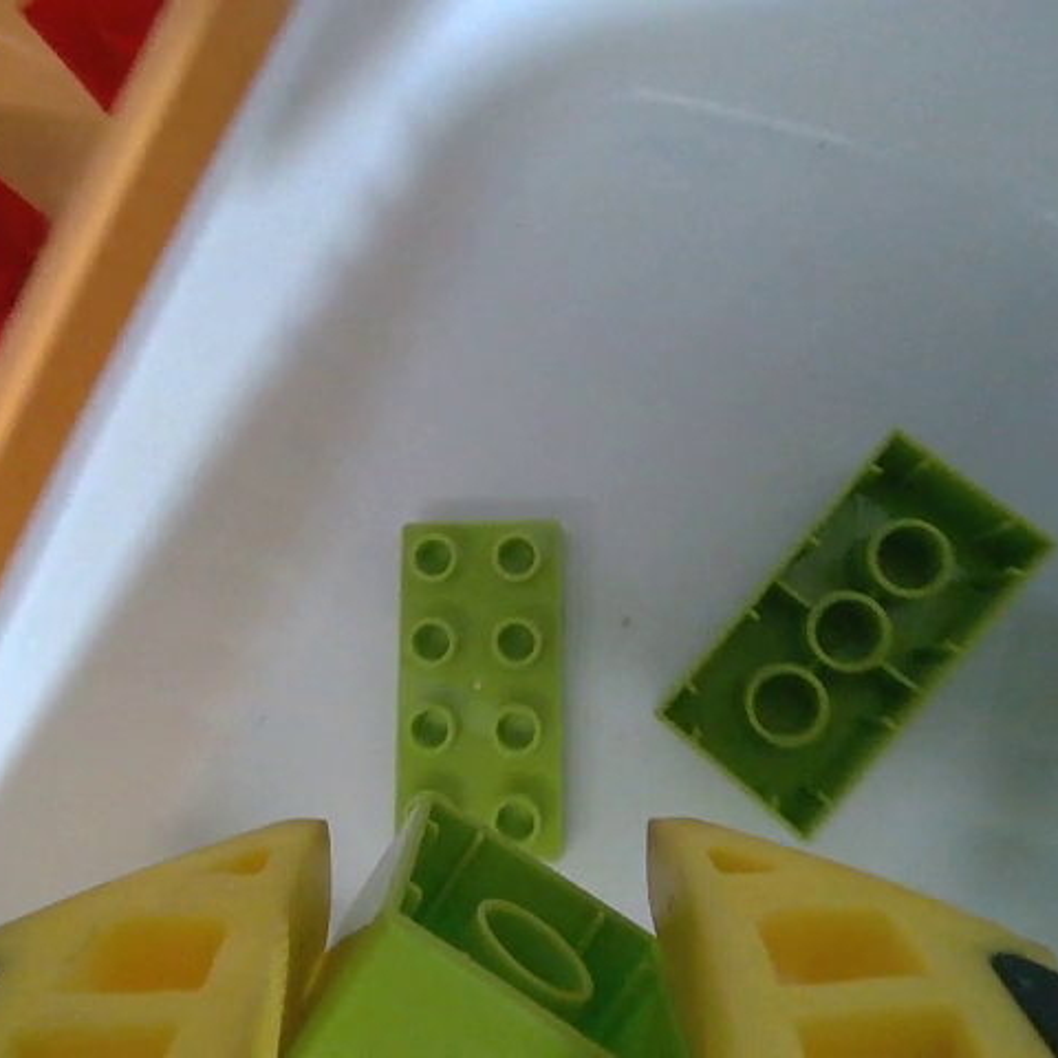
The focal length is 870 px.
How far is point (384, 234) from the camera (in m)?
0.17
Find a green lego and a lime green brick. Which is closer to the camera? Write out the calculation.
Green lego: at (915, 560), depth ≈ 14.5 cm
Lime green brick: at (474, 953), depth ≈ 7.7 cm
Depths: 7.7 < 14.5
Closer: lime green brick
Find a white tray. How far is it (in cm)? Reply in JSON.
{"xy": [622, 270], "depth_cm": 18.2}
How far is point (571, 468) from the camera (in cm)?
17.8
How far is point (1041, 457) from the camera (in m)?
0.16
